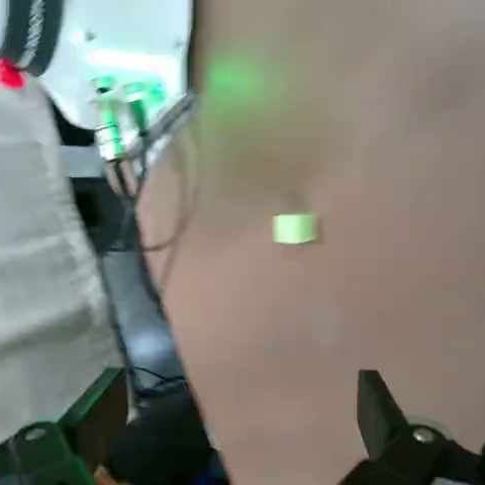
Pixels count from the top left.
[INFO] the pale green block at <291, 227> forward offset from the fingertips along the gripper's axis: 6.9 inches
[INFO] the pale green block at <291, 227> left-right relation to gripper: right
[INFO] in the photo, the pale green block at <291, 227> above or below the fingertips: above
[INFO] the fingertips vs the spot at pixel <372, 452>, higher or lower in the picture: higher
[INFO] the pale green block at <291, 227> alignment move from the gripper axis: right: 1.1 inches, up: 1.8 inches
